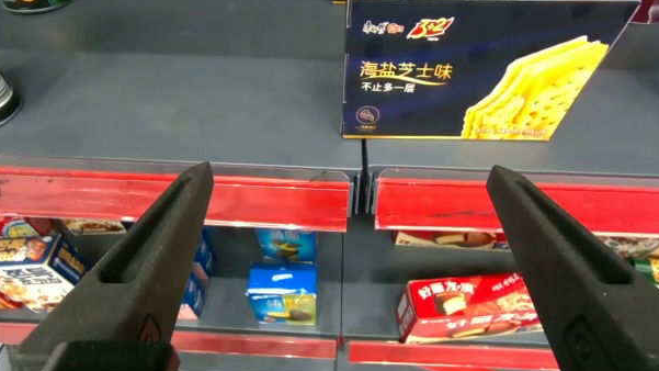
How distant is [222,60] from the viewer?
34.2 cm

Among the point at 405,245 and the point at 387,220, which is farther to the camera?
the point at 405,245

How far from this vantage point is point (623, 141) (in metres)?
0.269

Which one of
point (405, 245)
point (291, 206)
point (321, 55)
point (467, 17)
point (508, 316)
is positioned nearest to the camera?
point (467, 17)

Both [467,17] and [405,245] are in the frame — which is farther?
[405,245]

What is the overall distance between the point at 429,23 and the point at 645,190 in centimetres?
19.3

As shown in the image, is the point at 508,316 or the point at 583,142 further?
the point at 508,316

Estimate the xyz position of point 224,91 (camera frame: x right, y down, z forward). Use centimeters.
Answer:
(-9.2, -8.2, 31.3)

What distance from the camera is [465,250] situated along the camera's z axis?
0.654m

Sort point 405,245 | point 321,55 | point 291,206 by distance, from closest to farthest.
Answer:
point 291,206 → point 321,55 → point 405,245

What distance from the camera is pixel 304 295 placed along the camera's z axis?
0.494 m

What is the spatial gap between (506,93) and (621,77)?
0.166 m

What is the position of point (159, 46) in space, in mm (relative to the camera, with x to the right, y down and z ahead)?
(-172, -141, 360)

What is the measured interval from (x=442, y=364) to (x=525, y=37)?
53.1 cm

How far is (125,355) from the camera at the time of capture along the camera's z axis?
6.0cm

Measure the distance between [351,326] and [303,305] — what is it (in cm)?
11.0

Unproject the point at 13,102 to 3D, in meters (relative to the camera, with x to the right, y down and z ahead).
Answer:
(-0.260, -0.068, 0.291)

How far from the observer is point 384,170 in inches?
9.94

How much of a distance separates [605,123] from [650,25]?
0.612 ft

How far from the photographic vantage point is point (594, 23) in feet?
0.658

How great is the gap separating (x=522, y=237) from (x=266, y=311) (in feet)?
1.602

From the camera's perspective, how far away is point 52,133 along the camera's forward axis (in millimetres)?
281

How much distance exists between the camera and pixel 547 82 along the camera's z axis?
0.758ft
